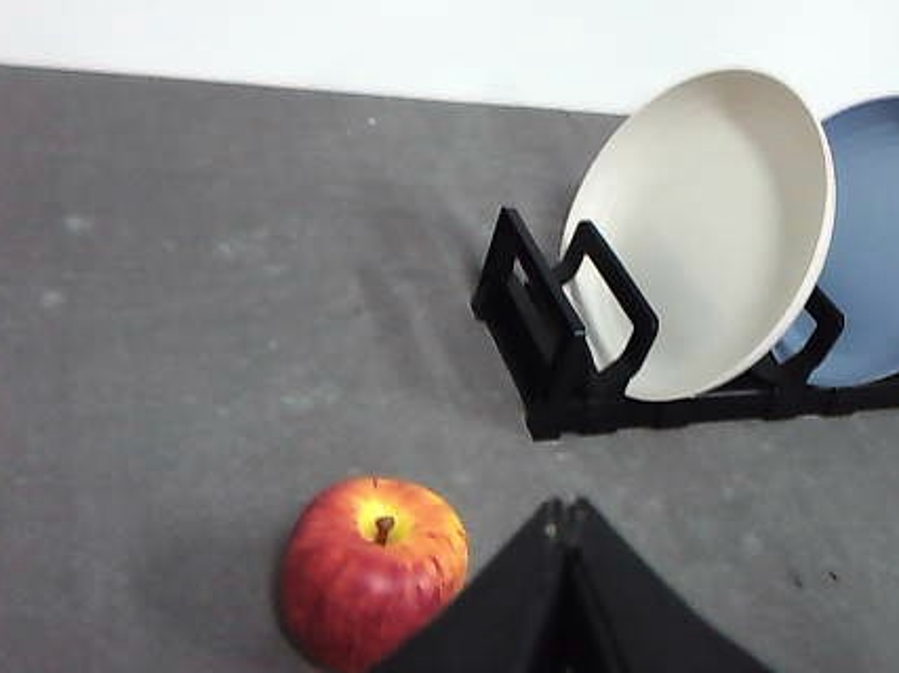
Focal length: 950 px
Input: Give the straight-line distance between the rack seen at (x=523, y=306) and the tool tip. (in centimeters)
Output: 42 cm
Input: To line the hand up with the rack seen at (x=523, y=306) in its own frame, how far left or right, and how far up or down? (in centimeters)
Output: left by 2 cm, down by 11 cm
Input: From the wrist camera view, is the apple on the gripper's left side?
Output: yes
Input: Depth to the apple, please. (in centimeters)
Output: 36 cm
